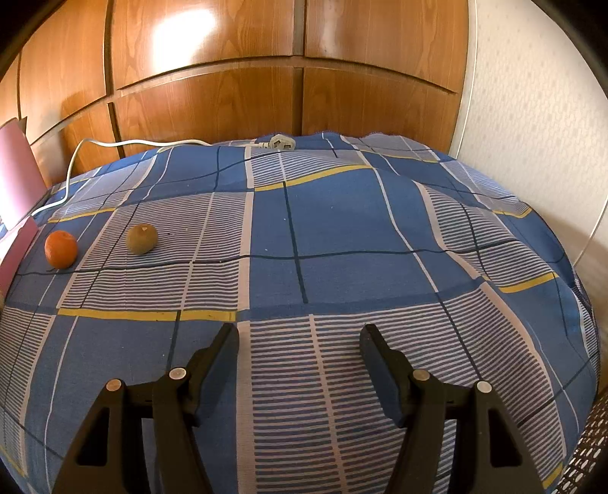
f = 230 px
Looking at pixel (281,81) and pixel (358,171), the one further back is pixel (281,81).
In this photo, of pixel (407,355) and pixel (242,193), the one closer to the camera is pixel (407,355).
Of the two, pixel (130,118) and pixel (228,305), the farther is pixel (130,118).
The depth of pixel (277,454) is 7 cm.
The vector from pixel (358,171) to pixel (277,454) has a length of 24 cm.
